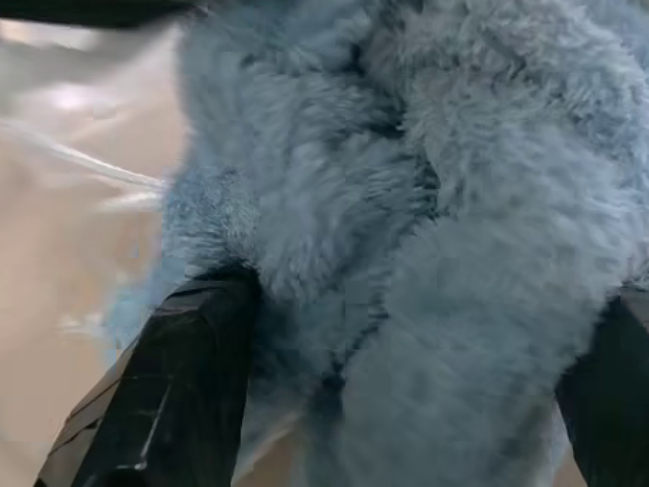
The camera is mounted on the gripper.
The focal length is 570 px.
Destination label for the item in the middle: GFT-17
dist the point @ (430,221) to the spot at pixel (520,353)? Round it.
About 2 centimeters
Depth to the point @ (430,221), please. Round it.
About 8 centimeters
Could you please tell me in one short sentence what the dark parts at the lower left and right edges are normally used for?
They are normally used for grasping and holding objects.
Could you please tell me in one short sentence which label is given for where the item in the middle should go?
The destination label is GFT-17.
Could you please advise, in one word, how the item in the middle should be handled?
Gently
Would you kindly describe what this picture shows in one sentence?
A fluffy blue-grey item fills most of the view, with black gripper fingers near it and a blurry beige surface to the left.
